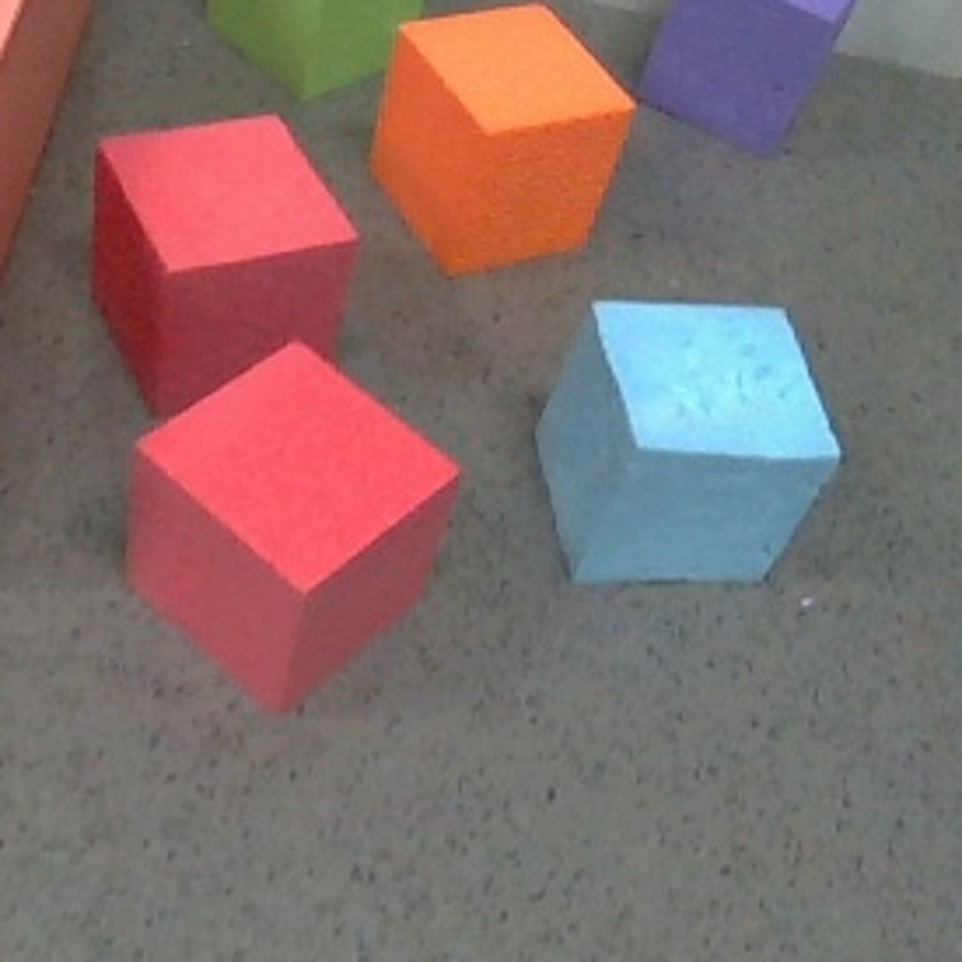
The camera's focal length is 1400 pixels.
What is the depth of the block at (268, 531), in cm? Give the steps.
Real span: about 7.8 cm
Edge pixels: (182, 628), (381, 407)
Span in pixels = sqrt((381 - 182)^2 + (628 - 407)^2) = 297 px
Depth = focal length * real span / span in pixels = 1400 * 7.8 / 297 = 36.8 cm
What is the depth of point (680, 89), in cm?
56.5
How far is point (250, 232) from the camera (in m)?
0.40
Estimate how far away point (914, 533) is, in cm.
44.7
